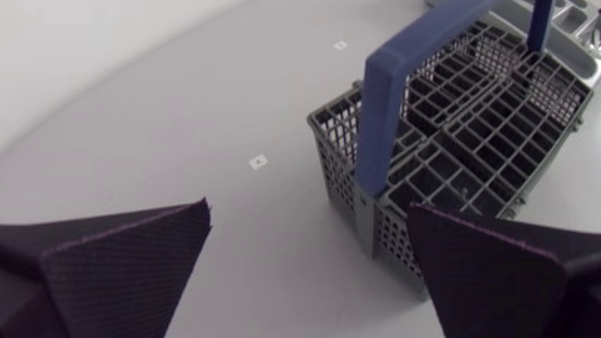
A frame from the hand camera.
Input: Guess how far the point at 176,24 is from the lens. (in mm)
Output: I'd estimate 585mm.
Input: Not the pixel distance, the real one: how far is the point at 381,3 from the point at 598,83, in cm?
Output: approx 41.1cm
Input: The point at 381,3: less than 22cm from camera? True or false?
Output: false
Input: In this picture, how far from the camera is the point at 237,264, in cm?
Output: Looks like 31.2cm.
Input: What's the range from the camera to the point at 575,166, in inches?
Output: The point at 575,166 sits about 11.6in away.
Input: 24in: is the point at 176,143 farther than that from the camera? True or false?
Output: false
